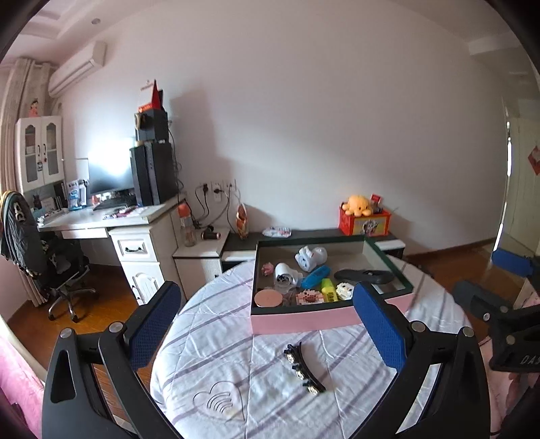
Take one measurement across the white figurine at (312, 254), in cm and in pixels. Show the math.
Actual size ≈ 7.0 cm
Endpoints: (298, 264), (324, 248)
Size in the image = √((324 − 298)² + (264 − 248)²) = 31 px
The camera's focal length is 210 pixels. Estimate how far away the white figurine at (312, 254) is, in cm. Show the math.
Distance from the camera = focal length × actual size / size in the image = 210 × 7.0 / 31 = 47.4 cm
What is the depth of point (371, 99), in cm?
118.1
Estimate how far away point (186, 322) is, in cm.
31.9
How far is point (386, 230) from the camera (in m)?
1.275
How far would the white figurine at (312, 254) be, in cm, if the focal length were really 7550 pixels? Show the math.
Distance from the camera = focal length × actual size / size in the image = 7550 × 7.0 / 31 = 1704.8 cm
